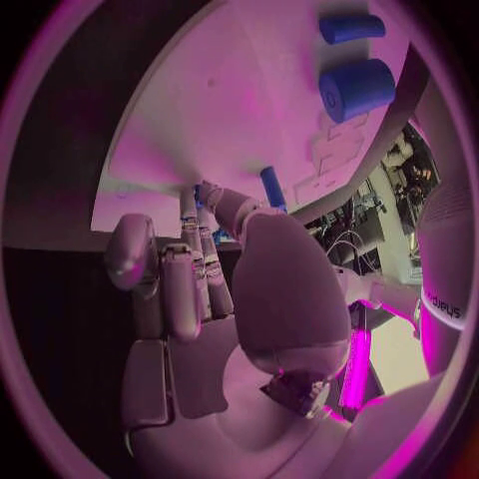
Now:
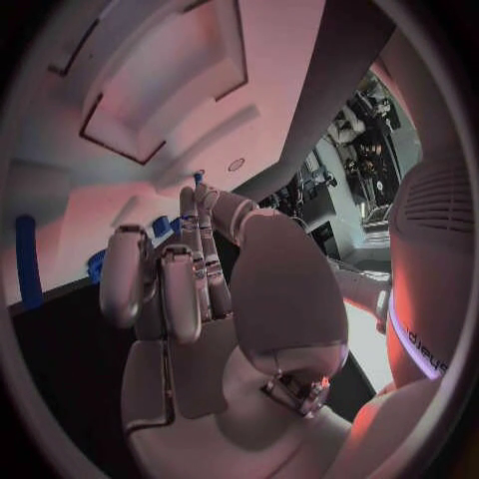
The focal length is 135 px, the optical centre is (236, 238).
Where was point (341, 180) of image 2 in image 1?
[391, 206]
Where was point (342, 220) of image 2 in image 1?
[391, 250]
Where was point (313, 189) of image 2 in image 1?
[364, 213]
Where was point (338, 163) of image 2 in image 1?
[388, 188]
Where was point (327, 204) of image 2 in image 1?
[377, 230]
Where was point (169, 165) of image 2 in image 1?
[310, 177]
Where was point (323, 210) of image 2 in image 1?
[373, 235]
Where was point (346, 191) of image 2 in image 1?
[396, 218]
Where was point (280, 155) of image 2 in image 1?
[348, 180]
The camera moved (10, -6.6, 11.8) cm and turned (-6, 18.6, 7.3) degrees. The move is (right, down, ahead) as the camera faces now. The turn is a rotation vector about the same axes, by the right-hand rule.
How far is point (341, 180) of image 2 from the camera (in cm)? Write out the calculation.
Match in image 1: (391, 206)
Lens distortion: too large to triangulate
Estimated depth: about 214.2 cm
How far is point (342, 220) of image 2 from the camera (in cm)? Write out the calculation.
Match in image 1: (391, 250)
Lens distortion: too large to triangulate
Estimated depth: about 237.1 cm
